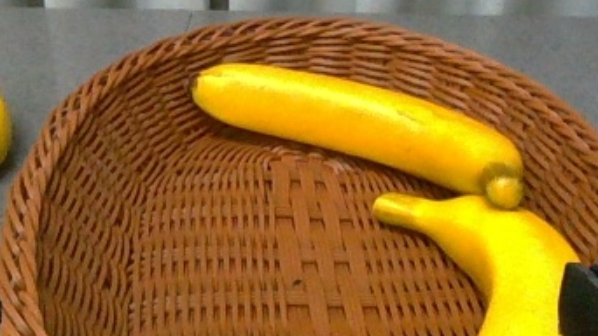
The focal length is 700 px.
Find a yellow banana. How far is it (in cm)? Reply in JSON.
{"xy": [401, 130], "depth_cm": 35.6}
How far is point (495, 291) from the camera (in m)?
0.255
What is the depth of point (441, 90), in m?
0.392
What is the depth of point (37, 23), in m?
0.608
